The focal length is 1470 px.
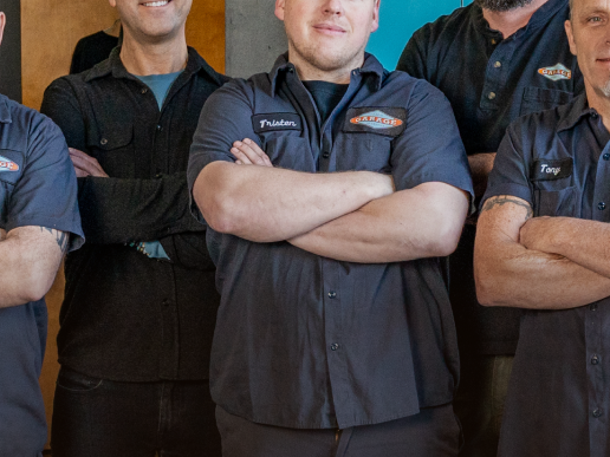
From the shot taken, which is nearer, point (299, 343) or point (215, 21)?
point (299, 343)

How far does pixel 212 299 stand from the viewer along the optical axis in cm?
288

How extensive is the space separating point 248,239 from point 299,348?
21 centimetres

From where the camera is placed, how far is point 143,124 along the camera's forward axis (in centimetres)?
296

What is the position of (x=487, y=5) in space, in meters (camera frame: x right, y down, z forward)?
(0.36, -0.44, 2.88)

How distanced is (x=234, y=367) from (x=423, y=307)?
34cm

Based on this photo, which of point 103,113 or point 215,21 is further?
point 215,21

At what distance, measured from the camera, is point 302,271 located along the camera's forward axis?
8.23 ft

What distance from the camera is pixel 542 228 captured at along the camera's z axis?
7.88 ft

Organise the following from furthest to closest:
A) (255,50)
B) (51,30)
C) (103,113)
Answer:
(51,30) > (255,50) > (103,113)

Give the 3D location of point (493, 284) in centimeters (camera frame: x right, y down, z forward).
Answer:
(32, 9, 245)

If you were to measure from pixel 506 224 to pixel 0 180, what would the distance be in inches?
36.3

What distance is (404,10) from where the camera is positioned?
4.70 metres

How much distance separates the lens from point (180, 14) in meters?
2.96

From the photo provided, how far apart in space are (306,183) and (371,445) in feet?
1.50

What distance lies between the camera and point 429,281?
2.56 m

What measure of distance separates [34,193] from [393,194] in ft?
2.16

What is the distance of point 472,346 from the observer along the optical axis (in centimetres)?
287

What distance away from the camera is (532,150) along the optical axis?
253 cm

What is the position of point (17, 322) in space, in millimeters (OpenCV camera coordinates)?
(-523, 173, 2731)

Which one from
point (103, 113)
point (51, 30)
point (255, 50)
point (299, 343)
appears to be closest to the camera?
point (299, 343)

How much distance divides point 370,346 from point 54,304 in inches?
135

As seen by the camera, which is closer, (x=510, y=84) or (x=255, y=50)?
(x=510, y=84)
